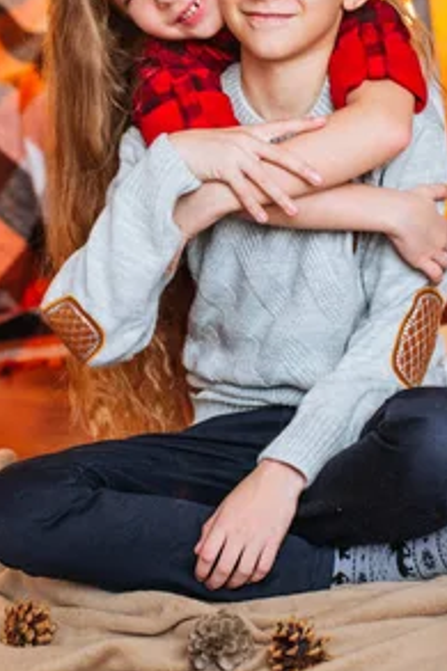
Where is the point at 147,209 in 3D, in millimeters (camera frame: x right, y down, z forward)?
(-68, -113, 1565)

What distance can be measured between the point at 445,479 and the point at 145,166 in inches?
15.5

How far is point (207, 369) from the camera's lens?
168cm

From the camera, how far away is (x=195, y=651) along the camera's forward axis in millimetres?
1400

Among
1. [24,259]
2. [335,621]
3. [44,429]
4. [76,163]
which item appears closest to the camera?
[335,621]

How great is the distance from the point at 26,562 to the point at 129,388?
334 mm

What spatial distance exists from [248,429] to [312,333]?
4.4 inches

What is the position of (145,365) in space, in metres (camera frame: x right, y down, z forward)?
(-0.08, 0.03, 1.84)

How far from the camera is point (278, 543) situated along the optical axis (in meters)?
1.49

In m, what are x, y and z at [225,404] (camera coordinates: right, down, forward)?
(0.00, 0.07, 1.68)

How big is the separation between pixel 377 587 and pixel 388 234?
317 millimetres

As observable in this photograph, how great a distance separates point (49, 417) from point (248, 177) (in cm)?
117

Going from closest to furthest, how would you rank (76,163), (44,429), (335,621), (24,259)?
(335,621) → (76,163) → (44,429) → (24,259)

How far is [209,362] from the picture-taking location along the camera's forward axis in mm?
1681

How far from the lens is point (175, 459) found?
163cm

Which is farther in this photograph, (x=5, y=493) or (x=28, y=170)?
(x=28, y=170)

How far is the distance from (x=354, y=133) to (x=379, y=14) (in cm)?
17

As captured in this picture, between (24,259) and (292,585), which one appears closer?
(292,585)

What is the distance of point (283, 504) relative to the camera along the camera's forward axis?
149 centimetres

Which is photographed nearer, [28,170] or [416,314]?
[416,314]

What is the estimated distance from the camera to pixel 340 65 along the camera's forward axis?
161cm

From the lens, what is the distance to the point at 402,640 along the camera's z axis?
1.37m

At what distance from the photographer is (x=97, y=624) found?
152 cm
